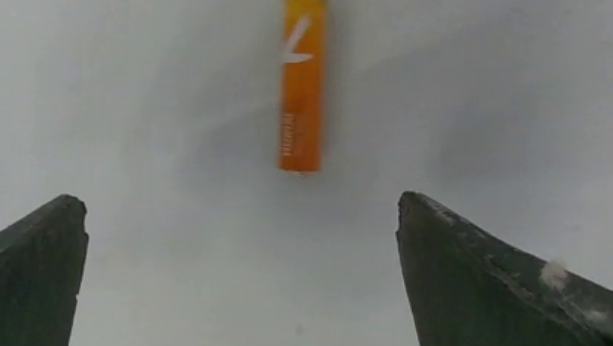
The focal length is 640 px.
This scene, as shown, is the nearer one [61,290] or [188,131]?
[61,290]

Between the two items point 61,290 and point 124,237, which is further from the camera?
point 124,237

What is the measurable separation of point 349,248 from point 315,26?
0.187ft

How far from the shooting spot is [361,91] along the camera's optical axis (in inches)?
6.41

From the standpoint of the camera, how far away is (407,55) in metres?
0.161

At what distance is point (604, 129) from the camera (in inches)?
6.28

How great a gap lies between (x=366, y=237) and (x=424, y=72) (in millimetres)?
44

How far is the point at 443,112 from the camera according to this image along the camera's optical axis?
16.2 centimetres

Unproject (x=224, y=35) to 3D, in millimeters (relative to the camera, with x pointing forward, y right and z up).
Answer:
(164, -22, 36)

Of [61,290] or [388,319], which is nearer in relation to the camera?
[61,290]

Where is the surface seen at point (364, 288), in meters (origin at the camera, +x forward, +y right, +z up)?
(0.168, 0.014, -0.029)

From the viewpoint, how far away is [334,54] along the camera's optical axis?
0.162m

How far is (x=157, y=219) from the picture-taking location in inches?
6.72

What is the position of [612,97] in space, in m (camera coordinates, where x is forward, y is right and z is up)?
(0.159, 0.072, 0.018)

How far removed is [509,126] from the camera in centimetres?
16.1

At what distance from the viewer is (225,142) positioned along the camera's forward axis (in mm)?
167

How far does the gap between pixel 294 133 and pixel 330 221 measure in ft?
0.081

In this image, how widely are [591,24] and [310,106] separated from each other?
0.069 m

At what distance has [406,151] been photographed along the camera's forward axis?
0.164m

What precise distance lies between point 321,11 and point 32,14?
8.0 centimetres

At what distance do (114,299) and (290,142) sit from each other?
66 mm
